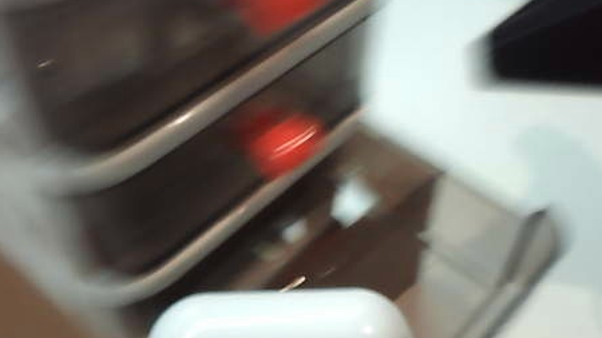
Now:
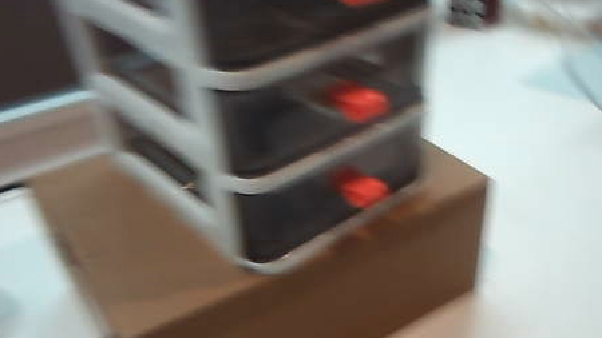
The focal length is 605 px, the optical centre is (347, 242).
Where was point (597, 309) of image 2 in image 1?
[546, 289]
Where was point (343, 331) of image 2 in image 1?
out of view
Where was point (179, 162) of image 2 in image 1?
hidden
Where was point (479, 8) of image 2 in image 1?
out of view
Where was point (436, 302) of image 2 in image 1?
hidden
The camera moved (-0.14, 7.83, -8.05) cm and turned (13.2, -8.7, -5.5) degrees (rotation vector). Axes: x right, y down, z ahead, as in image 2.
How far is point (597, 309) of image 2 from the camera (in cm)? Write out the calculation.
Match in image 1: (546, 289)
Lens distortion: small
With the camera's turn undone = (546, 289) rotated by (-13.2, 8.7, 5.5) degrees = (655, 469)
Disparity in y = 469 − 309 = 160 px
Pixels from centre = 469 − 242 = 227 px
Depth = (focal length × move down − pixels from centre × move ahead) ÷ disparity = (605 × 7.83 − 227 × (-8.05)) ÷ 160 = (4737.15 − (-1827.35)) ÷ 160 = 6564.5 ÷ 160 = 41.0 cm
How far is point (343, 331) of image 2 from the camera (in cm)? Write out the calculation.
Match in image 1: out of view, so can't triangulate
Depth ≈ 36.4 cm
